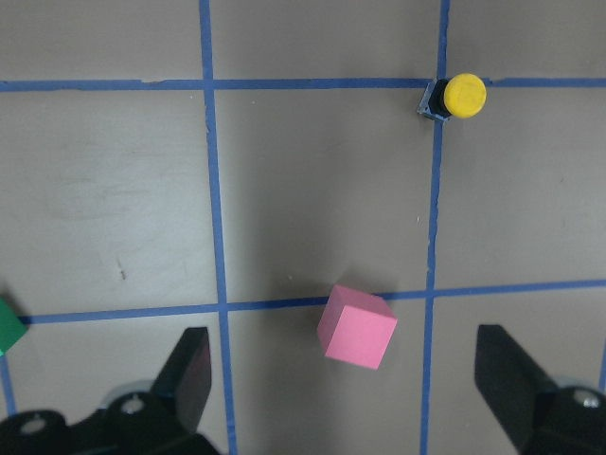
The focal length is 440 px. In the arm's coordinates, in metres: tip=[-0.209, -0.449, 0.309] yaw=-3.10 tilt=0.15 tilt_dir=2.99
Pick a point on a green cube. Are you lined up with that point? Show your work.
Green cube: pixel (11, 327)
Where the gripper would land: (284, 194)
Offset right in the picture ≈ -0.281 m
Offset up in the picture ≈ -0.122 m
Picture right, in the arm's axes = (cos(yaw), sin(yaw)) = (cos(-3.10), sin(-3.10)) = (-0.999, -0.042)
Picture up, in the arm's axes = (-sin(yaw), cos(yaw)) = (0.042, -0.999)
Move = offset right × picture right + offset up × picture up = -0.281 × (-0.999, -0.042) + (-0.122) × (0.042, -0.999) = (0.276, 0.134) m
Target = tip + move = (-0.209, -0.449) + (0.276, 0.134) = (0.067, -0.315) m
Distance to move = √(0.276² + 0.134²) = 0.307 m
Lined up (within 0.02 m)? 0.307 ≥ 0.02, so no
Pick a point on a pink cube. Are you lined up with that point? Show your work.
Pink cube: pixel (358, 322)
Where the gripper would land: (284, 194)
Offset right in the picture ≈ 0.066 m
Offset up in the picture ≈ -0.122 m
Picture right, in the arm's axes = (cos(yaw), sin(yaw)) = (cos(-3.10), sin(-3.10)) = (-0.999, -0.042)
Picture up, in the arm's axes = (-sin(yaw), cos(yaw)) = (0.042, -0.999)
Move = offset right × picture right + offset up × picture up = 0.066 × (-0.999, -0.042) + (-0.122) × (0.042, -0.999) = (-0.071, 0.119) m
Target = tip + move = (-0.209, -0.449) + (-0.071, 0.119) = (-0.280, -0.330) m
Distance to move = √((-0.071)² + 0.119²) = 0.139 m
Lined up (within 0.02 m)? 0.139 ≥ 0.02, so no
